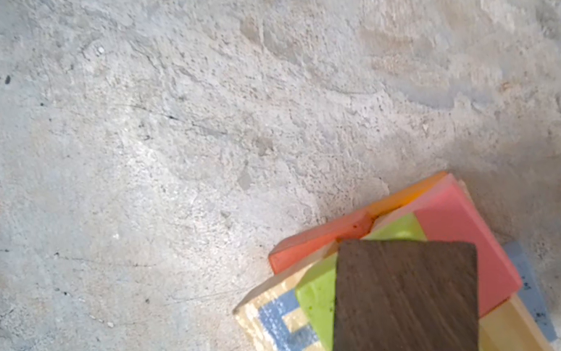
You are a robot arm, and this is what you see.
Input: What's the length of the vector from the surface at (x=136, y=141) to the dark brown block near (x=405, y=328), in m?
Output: Estimated: 0.120m.
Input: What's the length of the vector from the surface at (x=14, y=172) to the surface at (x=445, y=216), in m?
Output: Estimated: 0.156m.
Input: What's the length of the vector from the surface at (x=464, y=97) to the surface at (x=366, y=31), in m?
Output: Estimated: 0.037m.
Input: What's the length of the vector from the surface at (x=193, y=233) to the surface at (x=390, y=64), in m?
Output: Estimated: 0.088m.
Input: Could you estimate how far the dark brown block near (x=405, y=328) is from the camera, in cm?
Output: I'd estimate 9.6cm.
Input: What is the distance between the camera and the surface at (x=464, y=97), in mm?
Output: Looks like 147mm.
